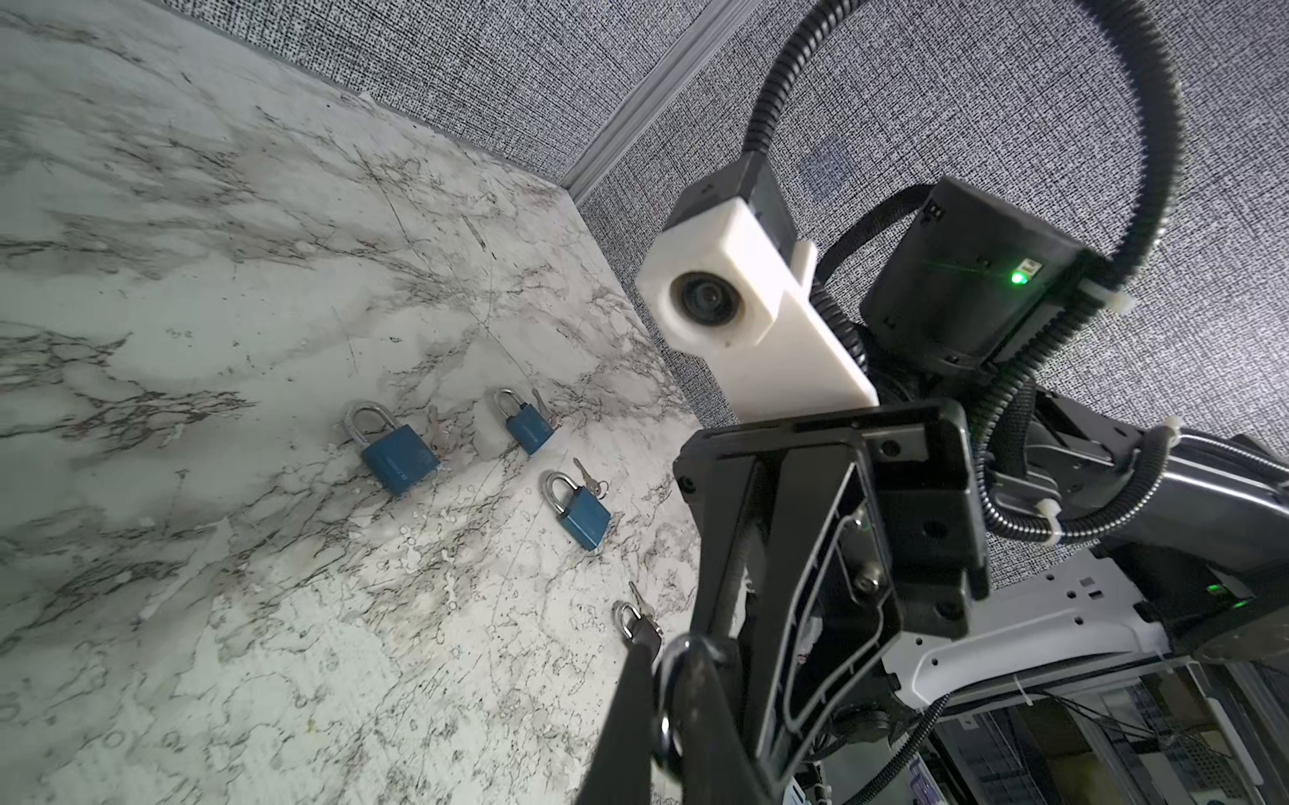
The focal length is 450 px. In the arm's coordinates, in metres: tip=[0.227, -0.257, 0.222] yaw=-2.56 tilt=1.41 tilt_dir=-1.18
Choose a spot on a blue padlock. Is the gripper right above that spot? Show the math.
Blue padlock: pixel (530, 428)
Spot straight below the gripper: (660, 673)
Offset right in the image ≈ 0.055 m (as if seen from straight overhead; perspective puts the point's pixel left of the landing spot)
Offset up in the image ≈ 0.261 m
Image right, in the arm's axes = (cos(yaw), sin(yaw)) = (cos(-2.56), sin(-2.56)) = (-0.836, -0.549)
Image up, in the arm's axes = (-sin(yaw), cos(yaw)) = (0.549, -0.836)
Move = offset right × image right + offset up × image up = 0.055 × (-0.836, -0.549) + 0.261 × (0.549, -0.836) = (0.097, -0.248) m
New position = tip + move = (0.227, -0.257) + (0.097, -0.248) = (0.324, -0.505) m
Distance to move = √(0.097² + (-0.248)²) = 0.266 m
Lined up (within 0.02 m)? 0.266 ≥ 0.02, so no
